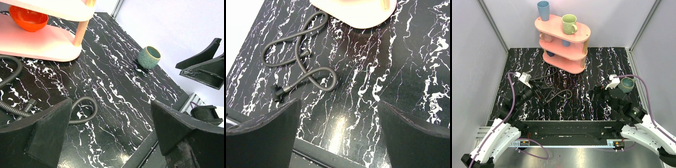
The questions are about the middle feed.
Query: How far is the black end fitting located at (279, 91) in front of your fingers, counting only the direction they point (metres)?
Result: 0.210 metres.
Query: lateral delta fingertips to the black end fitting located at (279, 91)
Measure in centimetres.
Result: 20.7 centimetres to the left.
